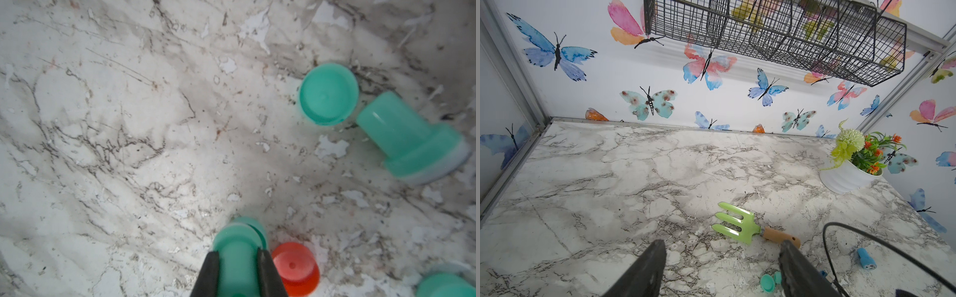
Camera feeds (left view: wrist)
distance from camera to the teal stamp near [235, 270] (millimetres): 78
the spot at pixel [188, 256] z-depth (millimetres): 124
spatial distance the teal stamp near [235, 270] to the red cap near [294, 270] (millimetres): 52
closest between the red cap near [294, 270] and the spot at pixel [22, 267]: red cap near [294, 270]
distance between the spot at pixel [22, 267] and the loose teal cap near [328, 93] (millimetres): 241
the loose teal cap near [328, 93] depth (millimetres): 100
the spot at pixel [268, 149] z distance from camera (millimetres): 110
